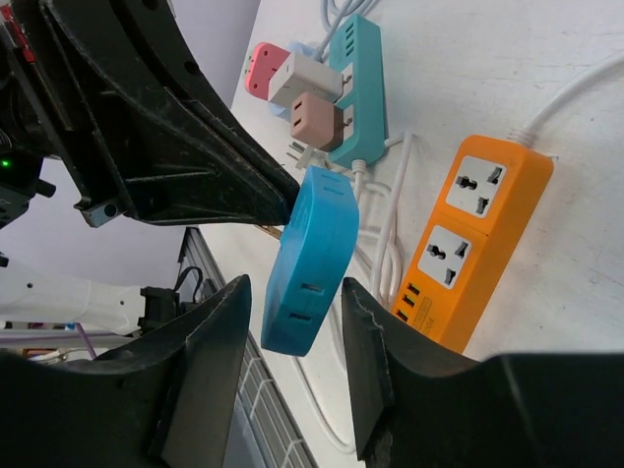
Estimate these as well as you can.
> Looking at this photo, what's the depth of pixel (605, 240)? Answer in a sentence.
The distance from the camera to pixel (605, 240) is 8.1 inches.
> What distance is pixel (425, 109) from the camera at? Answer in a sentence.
The scene depth at pixel (425, 109) is 13.1 inches.
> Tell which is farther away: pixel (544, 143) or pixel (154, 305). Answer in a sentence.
Of pixel (544, 143) and pixel (154, 305), the more remote from the camera is pixel (154, 305).
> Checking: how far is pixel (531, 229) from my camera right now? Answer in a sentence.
The depth of pixel (531, 229) is 9.4 inches.
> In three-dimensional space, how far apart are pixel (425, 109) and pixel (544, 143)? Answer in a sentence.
The actual distance between pixel (425, 109) and pixel (544, 143) is close to 4.6 inches.
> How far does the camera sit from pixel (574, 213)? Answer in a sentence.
From the viewpoint of this photo, pixel (574, 213) is 8.7 inches away.
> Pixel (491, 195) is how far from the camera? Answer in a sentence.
Pixel (491, 195) is at a depth of 9.2 inches.
